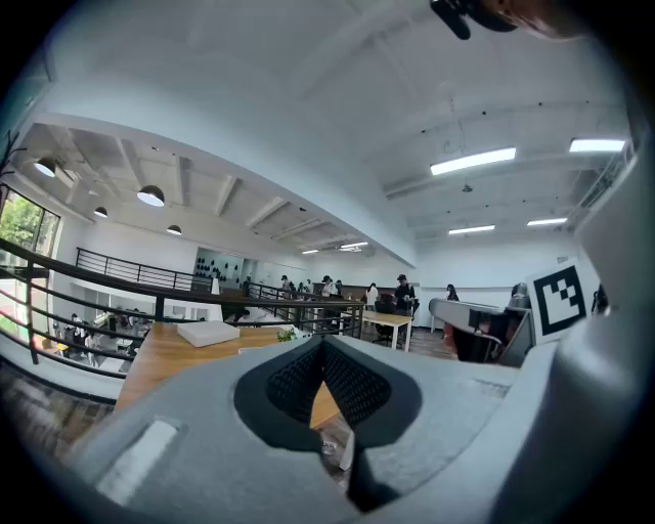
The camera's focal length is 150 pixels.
- What's the camera-distance offset of the spot at (423,234) beyond the point at (291,334)?
- 4.62m
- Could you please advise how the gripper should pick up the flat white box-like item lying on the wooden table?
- Grip it gently by opposite edges and keep it level as you lift.
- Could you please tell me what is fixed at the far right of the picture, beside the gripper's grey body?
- A black-and-white square marker
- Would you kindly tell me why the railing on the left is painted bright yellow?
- It isn't yellow; the railing is black.
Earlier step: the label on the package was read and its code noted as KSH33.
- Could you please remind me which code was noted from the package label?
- KSH33
- The spot at (228,282) and the spot at (461,255): distance?
- 10.13m
